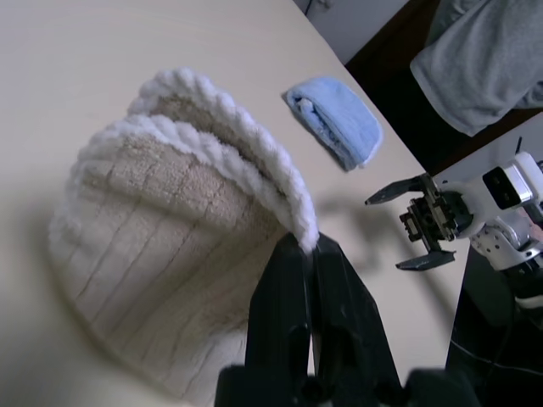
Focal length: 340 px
Input: need width of the light blue towel
Report lengths in millimeters. Leave out the unit.
Output: 140
